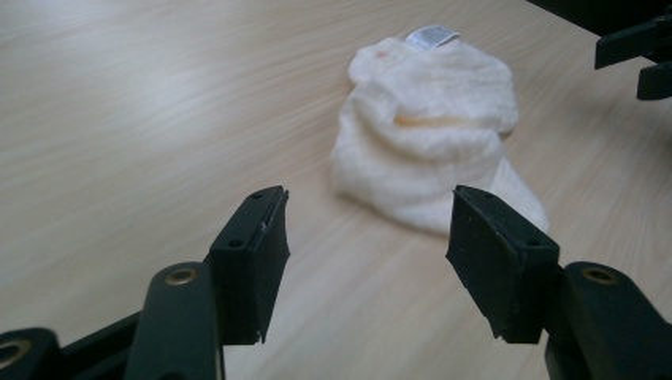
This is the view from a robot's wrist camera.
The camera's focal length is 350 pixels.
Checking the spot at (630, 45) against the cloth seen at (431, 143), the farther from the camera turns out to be the spot at (630, 45).
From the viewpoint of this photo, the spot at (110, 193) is 0.191 m away.
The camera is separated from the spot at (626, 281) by 0.064 m.
